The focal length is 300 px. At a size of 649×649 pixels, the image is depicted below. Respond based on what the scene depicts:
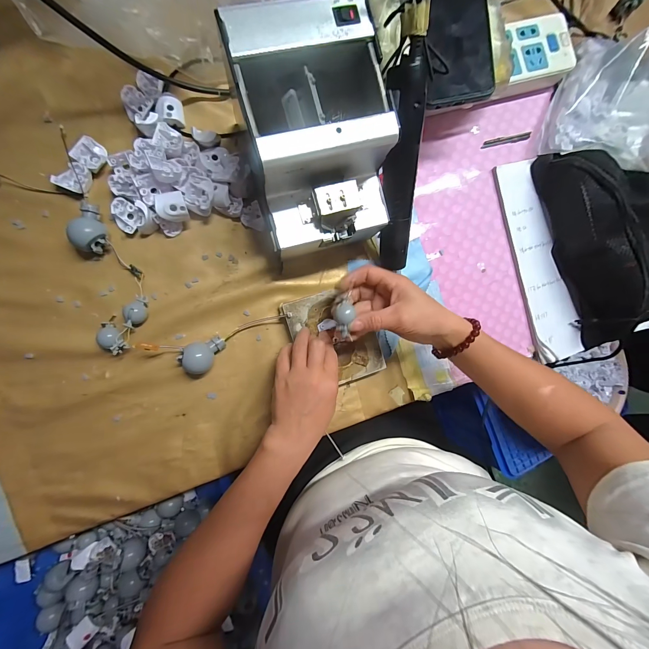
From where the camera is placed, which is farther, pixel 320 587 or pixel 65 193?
pixel 65 193

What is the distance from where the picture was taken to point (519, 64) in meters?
0.426

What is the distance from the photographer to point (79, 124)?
36.2cm

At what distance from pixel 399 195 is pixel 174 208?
0.252 meters

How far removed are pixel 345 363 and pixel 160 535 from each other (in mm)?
397

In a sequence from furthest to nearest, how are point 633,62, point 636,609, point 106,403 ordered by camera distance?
1. point 633,62
2. point 106,403
3. point 636,609

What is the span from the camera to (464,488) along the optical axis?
0.209 metres

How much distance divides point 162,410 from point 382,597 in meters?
0.310

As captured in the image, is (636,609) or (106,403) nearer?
(636,609)

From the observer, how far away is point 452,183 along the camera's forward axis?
43.0 centimetres

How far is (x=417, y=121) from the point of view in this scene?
0.994 feet

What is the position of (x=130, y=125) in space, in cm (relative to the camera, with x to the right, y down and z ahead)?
(-23.8, -24.4, 37.3)

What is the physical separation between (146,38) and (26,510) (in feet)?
1.847

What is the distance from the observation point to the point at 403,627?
166mm

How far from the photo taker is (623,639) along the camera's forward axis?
141 mm

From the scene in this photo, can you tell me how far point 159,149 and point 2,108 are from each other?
195 millimetres

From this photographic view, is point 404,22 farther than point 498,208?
No

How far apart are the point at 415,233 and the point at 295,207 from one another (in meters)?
0.195

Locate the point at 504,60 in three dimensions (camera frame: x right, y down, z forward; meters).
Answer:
(0.219, -0.321, 0.370)

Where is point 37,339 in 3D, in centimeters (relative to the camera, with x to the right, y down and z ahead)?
(-33.5, 1.7, 35.4)

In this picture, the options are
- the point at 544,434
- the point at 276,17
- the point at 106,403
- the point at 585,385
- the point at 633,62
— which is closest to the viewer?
the point at 276,17

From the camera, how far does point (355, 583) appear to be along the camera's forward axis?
18.6 centimetres

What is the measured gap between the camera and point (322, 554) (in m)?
0.209
